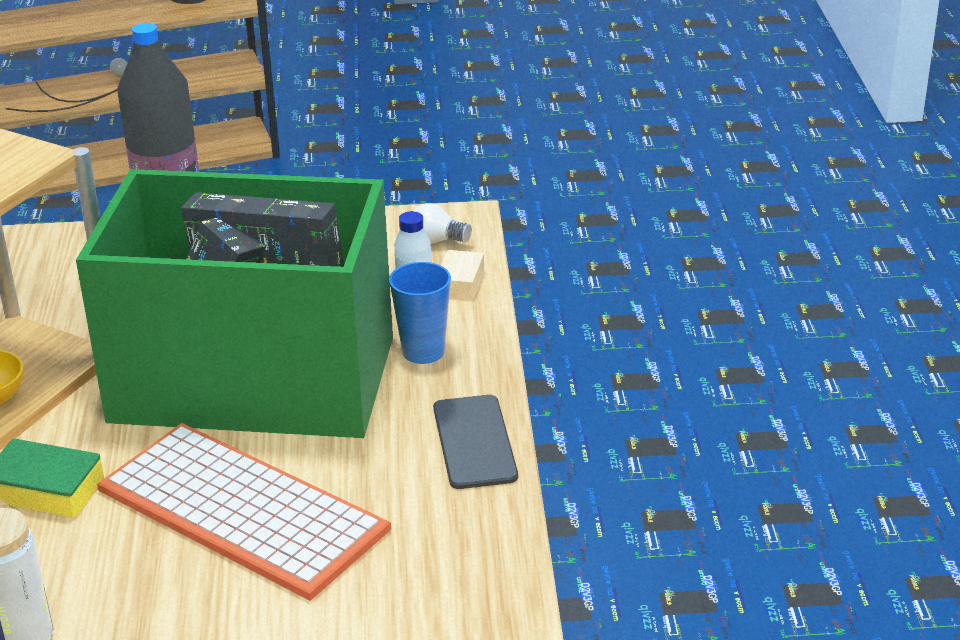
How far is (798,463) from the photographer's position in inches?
110.24

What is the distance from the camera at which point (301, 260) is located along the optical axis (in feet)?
6.06

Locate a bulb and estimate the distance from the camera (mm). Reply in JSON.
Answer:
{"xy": [442, 225], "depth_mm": 2201}

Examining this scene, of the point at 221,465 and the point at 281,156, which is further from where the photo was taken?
the point at 281,156

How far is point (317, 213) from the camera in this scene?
5.969ft

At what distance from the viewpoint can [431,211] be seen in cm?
220.4

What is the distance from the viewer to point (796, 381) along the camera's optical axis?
299.0cm

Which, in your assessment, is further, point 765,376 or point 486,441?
point 765,376

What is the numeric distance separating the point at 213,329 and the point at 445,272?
11.77 inches

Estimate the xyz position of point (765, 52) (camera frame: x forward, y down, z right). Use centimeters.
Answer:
(411.4, -65.3, 69.7)

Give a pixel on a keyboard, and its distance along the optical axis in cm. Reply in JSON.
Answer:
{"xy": [246, 510], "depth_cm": 176.6}

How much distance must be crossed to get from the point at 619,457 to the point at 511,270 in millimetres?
615

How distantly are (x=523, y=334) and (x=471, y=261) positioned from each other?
997mm

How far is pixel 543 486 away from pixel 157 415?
3.247 feet

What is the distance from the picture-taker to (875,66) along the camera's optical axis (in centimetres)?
385.1

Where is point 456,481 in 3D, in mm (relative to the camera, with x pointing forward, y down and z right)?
(1812, 174, -25)

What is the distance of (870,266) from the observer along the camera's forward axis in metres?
3.30

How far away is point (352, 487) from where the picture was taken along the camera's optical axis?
182.0 centimetres

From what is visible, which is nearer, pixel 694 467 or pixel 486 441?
pixel 486 441
